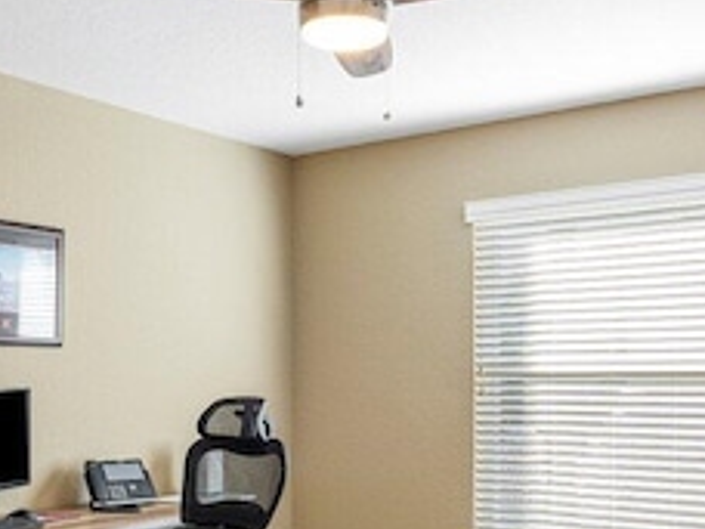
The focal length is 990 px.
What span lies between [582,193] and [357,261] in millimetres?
1255

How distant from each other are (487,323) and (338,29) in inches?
91.3

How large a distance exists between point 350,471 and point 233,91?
2.01 m

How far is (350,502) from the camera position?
4986 millimetres

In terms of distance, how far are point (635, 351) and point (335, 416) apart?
162 cm

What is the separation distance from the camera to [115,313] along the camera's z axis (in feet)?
14.4

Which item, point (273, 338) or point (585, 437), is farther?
point (273, 338)

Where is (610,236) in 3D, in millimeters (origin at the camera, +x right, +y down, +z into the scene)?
(1127, -108, 4342)

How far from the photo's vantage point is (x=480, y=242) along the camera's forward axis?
15.5 ft

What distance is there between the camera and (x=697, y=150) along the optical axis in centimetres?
414

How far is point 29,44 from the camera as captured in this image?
3.67 meters

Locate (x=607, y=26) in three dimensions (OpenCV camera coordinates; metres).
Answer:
(0.87, -0.79, 3.48)

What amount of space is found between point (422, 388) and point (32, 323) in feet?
6.15

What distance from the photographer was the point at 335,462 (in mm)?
5062

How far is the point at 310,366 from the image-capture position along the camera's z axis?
17.1 ft

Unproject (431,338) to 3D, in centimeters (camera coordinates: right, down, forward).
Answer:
(39, 38, 483)

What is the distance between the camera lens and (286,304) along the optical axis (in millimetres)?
5297

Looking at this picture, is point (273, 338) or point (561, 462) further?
point (273, 338)

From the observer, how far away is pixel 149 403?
4480mm

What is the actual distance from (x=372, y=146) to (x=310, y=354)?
1.12m

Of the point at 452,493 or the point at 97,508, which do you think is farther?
the point at 452,493
